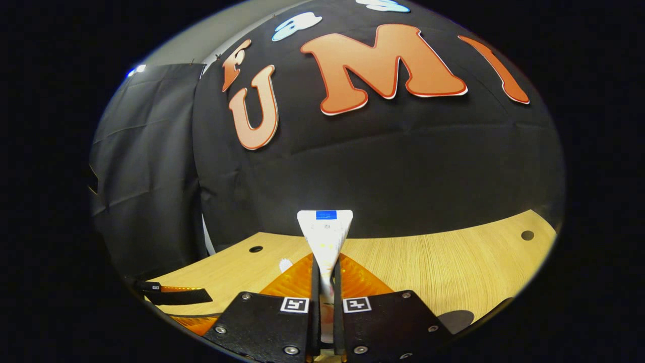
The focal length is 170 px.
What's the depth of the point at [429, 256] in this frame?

29.2 cm

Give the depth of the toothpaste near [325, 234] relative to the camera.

12.9 cm

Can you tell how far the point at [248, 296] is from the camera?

6.1 cm

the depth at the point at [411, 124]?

29.6 cm

